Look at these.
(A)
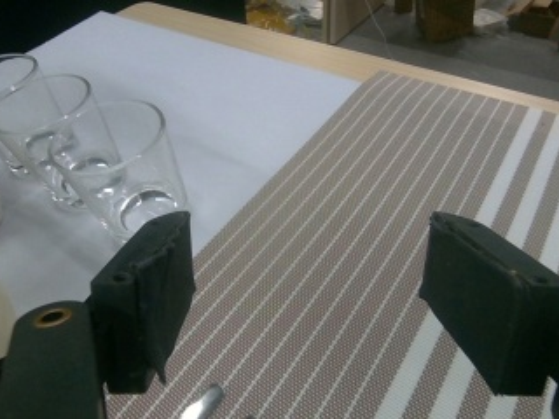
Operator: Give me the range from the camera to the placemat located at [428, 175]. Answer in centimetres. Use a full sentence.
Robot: From the lens, the placemat located at [428, 175] is about 30.5 cm away.
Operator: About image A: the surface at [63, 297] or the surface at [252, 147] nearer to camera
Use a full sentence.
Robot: Of the surface at [63, 297] and the surface at [252, 147], nearest the camera position is the surface at [63, 297].
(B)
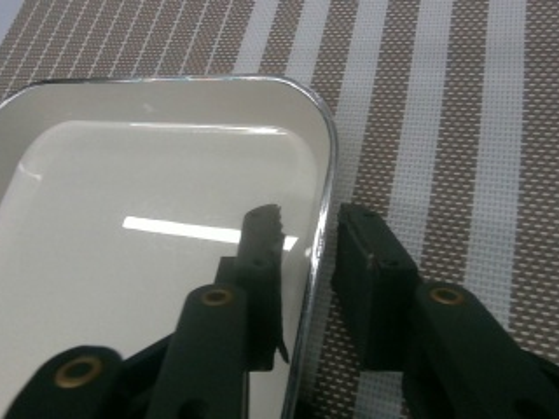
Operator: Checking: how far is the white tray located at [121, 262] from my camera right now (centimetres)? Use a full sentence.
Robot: The depth of the white tray located at [121, 262] is 13.3 cm.
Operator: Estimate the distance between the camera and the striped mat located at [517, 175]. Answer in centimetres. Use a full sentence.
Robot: The striped mat located at [517, 175] sits 10.9 cm from the camera.
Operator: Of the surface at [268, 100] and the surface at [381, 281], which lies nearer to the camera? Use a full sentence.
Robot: Between the surface at [381, 281] and the surface at [268, 100], the nearer to the camera turns out to be the surface at [381, 281].
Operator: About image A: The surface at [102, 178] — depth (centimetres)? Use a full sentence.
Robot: Looking through the camera, the surface at [102, 178] is about 21.6 cm away.
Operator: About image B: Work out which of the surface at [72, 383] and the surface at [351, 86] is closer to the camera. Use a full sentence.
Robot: Between the surface at [72, 383] and the surface at [351, 86], the lens is nearest to the surface at [72, 383].
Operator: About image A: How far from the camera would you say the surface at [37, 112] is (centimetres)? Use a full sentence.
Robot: The camera is separated from the surface at [37, 112] by 30.2 cm.
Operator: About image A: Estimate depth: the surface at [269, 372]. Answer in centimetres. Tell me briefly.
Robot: The depth at the surface at [269, 372] is 21.4 cm.
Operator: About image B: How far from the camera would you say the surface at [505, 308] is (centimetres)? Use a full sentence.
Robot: The surface at [505, 308] appears at a camera distance of 9.8 cm.
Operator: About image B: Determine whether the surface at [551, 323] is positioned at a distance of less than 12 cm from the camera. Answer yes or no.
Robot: yes
